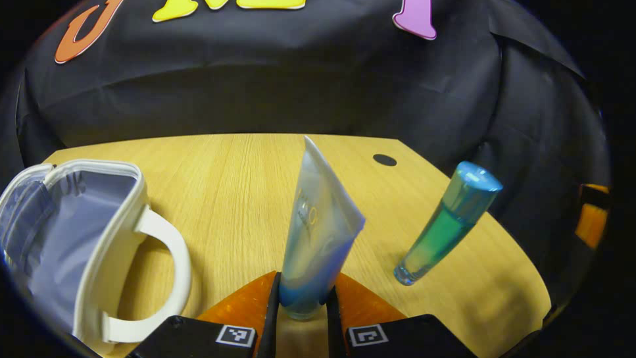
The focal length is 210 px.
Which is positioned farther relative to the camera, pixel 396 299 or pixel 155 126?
pixel 155 126

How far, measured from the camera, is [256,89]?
1.284ft

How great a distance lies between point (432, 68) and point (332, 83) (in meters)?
0.300

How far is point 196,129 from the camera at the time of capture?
0.407 m

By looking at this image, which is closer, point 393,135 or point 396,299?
point 396,299

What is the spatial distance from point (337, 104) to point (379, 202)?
29.0cm

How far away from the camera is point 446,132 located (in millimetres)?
576

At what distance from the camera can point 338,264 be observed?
86mm

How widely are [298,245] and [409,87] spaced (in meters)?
0.540

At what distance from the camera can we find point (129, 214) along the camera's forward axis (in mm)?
124

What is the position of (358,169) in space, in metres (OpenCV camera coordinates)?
(0.074, -0.020, 0.371)

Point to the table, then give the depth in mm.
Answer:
(229,175), 301 mm

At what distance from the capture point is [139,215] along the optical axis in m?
0.141

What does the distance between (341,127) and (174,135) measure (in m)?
0.405

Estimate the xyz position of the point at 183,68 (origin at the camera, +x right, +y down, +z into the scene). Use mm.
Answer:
(-275, -267, 309)

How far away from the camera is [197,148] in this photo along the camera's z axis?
0.363 m

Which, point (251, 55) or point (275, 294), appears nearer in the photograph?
point (275, 294)

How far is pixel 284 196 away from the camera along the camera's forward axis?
0.278 metres
